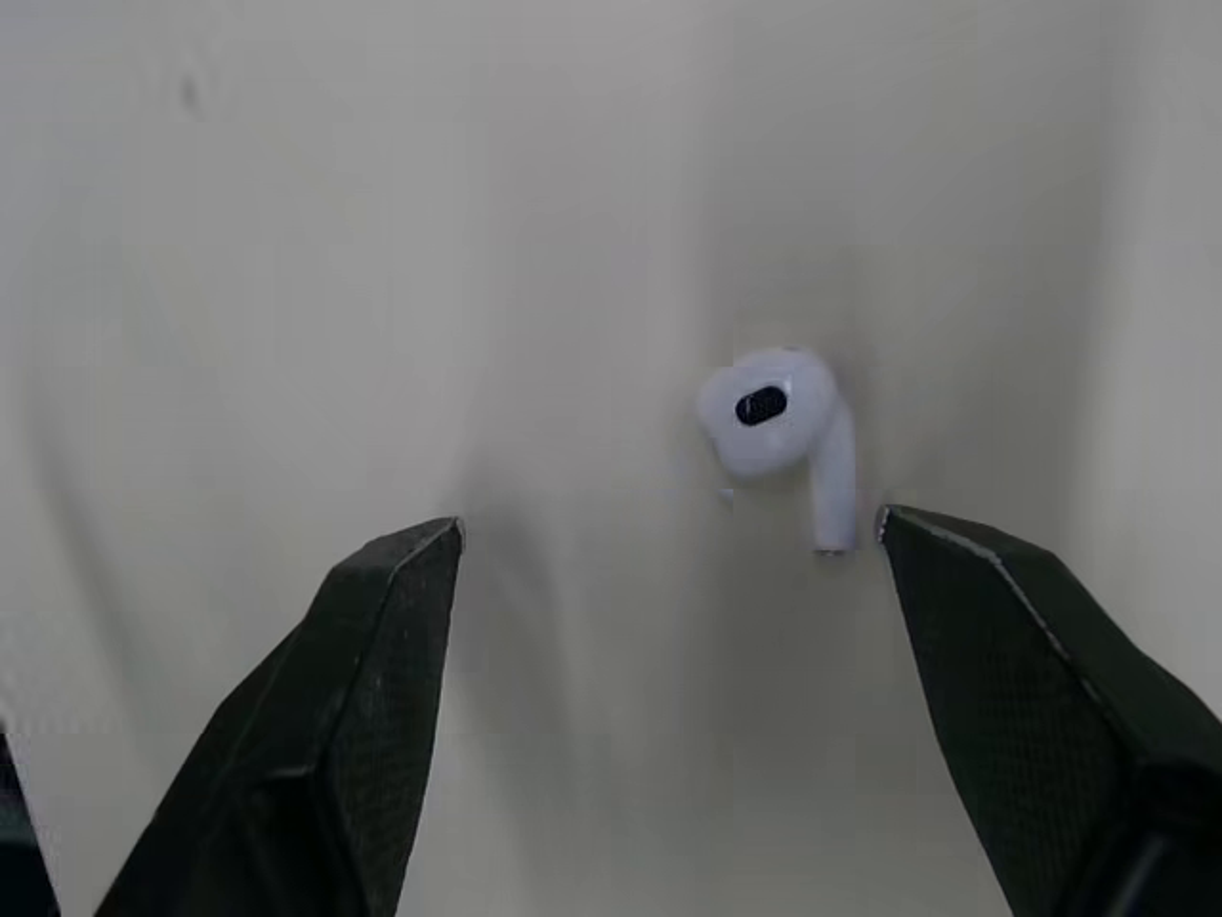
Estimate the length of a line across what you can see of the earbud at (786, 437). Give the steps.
Real size: about 3.1 cm
Endpoints: (744, 356), (846, 551)
Apparent size = sqrt((846 - 744)^2 + (551 - 356)^2) = 220 px
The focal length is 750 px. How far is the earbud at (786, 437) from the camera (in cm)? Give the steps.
Depth = focal length * real size / apparent size = 750 * 3.1 / 220 = 10.6 cm
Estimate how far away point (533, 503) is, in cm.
10.8
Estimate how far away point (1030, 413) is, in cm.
9.7
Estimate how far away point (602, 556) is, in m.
0.109
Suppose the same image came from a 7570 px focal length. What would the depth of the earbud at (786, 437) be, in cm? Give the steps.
Depth = focal length * real size / apparent size = 7570 * 3.1 / 220 = 106.7 cm
